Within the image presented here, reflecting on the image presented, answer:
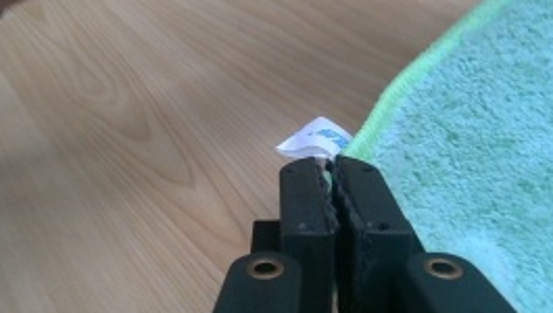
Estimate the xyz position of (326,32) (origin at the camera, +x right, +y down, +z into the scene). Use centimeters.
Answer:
(2.8, -6.9, 25.6)

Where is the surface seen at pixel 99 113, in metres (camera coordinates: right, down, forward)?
(-0.090, -0.022, 0.234)

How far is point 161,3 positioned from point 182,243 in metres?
0.19

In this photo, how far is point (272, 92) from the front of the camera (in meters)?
0.23

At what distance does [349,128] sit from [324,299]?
0.444ft

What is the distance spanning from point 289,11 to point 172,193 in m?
0.14

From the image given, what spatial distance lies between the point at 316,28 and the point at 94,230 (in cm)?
16.0

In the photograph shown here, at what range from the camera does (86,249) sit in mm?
179

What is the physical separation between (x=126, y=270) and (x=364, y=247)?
123mm

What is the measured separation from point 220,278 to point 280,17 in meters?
0.17

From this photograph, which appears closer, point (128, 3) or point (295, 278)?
point (295, 278)

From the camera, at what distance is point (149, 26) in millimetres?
285

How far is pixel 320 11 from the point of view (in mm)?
270

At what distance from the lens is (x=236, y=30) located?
269 millimetres

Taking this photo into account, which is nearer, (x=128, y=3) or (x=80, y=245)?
(x=80, y=245)

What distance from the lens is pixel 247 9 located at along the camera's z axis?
0.929 ft

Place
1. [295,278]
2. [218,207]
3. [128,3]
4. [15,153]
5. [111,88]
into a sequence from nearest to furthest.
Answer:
[295,278] < [218,207] < [15,153] < [111,88] < [128,3]

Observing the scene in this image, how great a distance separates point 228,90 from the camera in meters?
0.23

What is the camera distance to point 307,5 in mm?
277

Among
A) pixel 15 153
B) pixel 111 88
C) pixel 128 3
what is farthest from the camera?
pixel 128 3

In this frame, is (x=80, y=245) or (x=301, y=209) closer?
(x=301, y=209)

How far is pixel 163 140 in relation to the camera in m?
0.21

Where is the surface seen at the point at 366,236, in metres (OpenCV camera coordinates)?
(0.015, 0.013, 0.074)
